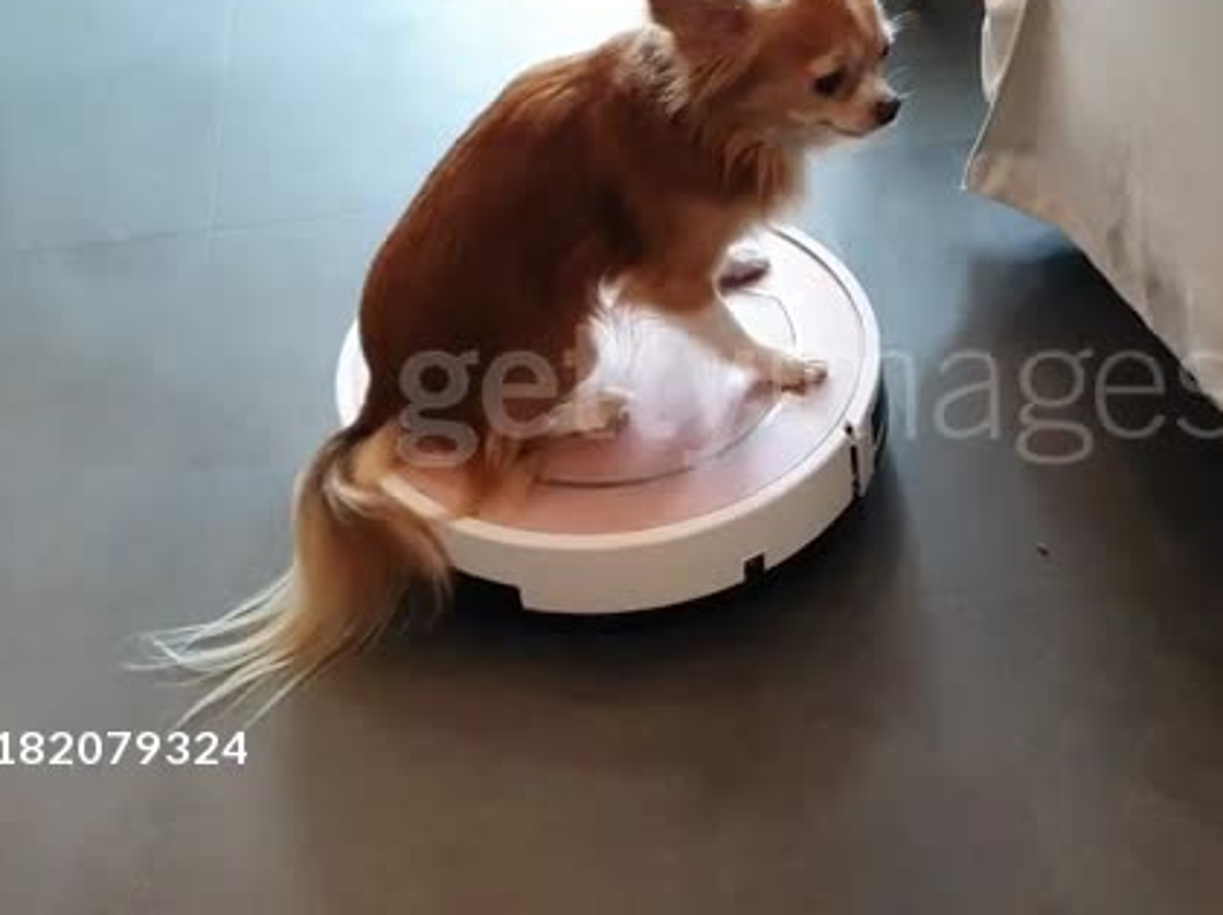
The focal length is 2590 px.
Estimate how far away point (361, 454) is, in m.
1.56
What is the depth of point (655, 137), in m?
1.49
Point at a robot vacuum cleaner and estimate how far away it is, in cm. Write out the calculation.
Position in the image: (681, 457)
Edges: (454, 562), (878, 358)
Span in the image = sqrt((878 - 454)**2 + (562 - 358)**2) = 471 px
Real span ~ 29.0 cm
Distance from the camera = focal length * real span / span in the image = 2590 * 29.0 / 471 = 159.5 cm
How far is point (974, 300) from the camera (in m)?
1.84
